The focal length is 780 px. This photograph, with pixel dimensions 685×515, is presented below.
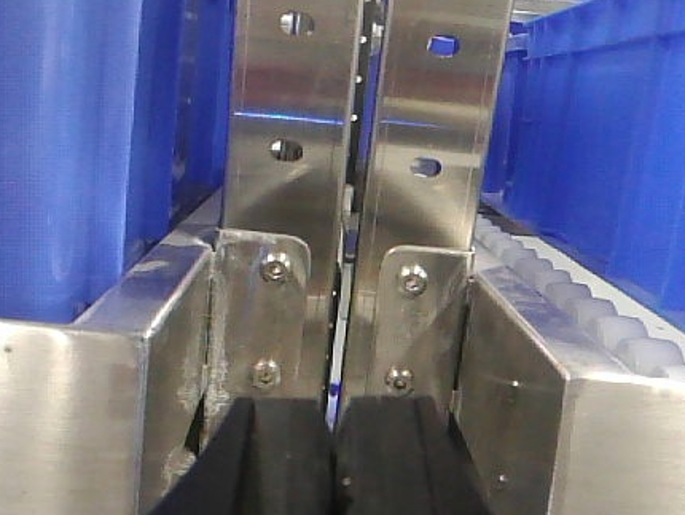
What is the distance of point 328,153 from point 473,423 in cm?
12.0

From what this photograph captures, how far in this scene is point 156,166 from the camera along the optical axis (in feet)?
1.017

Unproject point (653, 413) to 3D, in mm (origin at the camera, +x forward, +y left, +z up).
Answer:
(218, -84, -42)

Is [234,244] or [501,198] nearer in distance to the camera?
[234,244]

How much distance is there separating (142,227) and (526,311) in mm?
146

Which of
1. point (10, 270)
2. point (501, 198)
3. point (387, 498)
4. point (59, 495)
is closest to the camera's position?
point (387, 498)

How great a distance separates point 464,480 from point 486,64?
0.789 feet

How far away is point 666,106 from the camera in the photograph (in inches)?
14.88

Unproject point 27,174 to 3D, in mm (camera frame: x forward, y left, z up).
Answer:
(230, 93, 25)

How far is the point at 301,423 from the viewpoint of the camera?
10.3cm

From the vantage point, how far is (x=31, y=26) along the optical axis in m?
0.221

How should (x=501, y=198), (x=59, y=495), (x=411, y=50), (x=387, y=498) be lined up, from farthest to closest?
(x=501, y=198) → (x=411, y=50) → (x=59, y=495) → (x=387, y=498)

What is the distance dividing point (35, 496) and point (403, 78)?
19.3 centimetres

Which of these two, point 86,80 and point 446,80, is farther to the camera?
point 446,80

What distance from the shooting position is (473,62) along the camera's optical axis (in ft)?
0.998

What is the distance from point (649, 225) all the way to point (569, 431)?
0.201 m

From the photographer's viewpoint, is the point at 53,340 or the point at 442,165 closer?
the point at 53,340

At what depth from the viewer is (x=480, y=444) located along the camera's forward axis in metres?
0.298

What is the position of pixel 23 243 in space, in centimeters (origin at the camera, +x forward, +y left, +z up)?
(23.4, 9.5, 0.4)

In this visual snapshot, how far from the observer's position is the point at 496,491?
0.858 feet

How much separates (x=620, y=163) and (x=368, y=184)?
18.3 centimetres

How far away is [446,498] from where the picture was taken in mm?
87

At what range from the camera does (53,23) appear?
222mm
